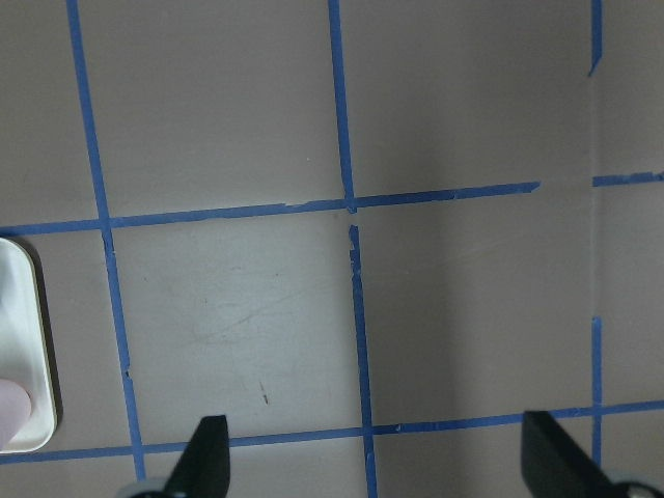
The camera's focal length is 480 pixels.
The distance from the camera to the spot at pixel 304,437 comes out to 0.503 m.
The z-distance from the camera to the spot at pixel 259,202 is 0.467 m.
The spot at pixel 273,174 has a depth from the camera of 0.464 m.
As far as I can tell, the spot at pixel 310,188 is 0.466 m from the camera.
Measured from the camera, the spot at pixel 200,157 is 0.460 m away.
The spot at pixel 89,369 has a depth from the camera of 0.489 m.
